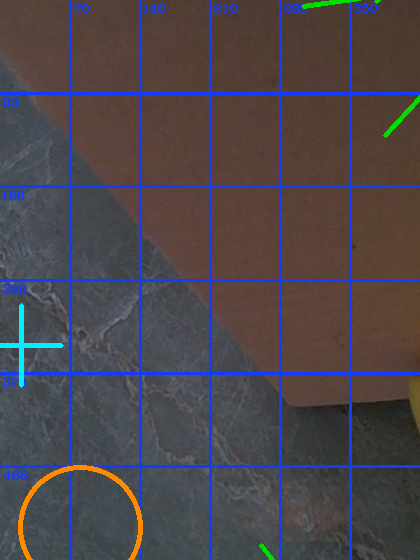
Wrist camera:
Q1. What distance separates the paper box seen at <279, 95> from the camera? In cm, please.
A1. 5.0 cm.

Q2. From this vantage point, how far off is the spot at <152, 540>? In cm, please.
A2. 11.4 cm.

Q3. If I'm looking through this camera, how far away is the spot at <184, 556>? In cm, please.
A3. 11.1 cm.

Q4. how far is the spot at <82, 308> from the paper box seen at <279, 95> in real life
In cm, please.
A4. 10.5 cm.

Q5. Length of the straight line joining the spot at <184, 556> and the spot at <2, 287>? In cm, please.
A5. 8.5 cm.

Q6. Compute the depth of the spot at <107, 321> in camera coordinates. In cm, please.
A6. 14.2 cm.

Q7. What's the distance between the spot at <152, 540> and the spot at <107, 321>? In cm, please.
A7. 5.2 cm.

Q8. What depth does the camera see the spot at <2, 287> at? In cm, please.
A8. 15.4 cm.

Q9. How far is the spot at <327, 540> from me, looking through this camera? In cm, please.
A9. 10.7 cm.

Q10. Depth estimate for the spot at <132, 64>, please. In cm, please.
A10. 4.8 cm.

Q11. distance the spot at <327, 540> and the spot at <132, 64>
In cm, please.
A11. 9.4 cm.

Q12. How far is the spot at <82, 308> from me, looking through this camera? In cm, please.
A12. 14.5 cm.

